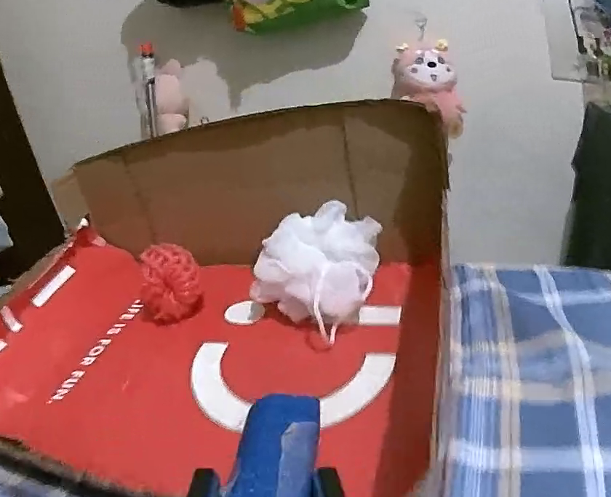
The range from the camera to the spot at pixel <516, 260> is 1269 mm.
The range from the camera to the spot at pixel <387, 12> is 1048 mm.
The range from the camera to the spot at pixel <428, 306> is 293 mm.
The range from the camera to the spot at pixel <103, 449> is 233 mm.
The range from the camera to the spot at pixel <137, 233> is 441 mm.
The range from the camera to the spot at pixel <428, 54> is 1015 mm.
